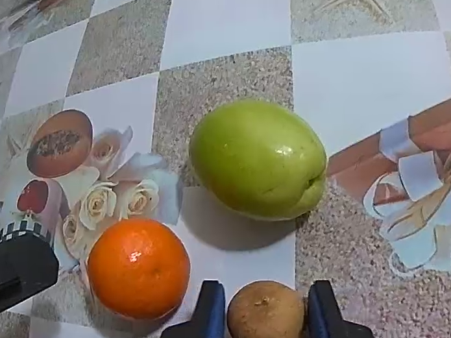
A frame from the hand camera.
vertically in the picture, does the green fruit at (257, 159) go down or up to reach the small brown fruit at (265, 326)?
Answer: down
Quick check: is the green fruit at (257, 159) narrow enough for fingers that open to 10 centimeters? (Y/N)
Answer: Y
